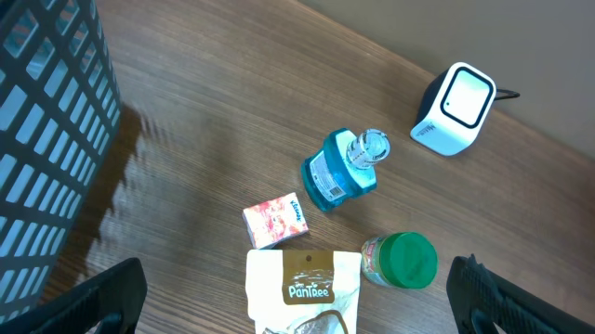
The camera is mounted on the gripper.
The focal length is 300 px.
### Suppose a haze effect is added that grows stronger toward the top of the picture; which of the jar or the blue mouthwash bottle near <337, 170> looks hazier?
the blue mouthwash bottle

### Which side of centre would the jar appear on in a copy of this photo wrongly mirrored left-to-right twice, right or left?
right

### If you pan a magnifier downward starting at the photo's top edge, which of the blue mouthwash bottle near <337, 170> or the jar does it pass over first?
the blue mouthwash bottle

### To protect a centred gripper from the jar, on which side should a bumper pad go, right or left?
right

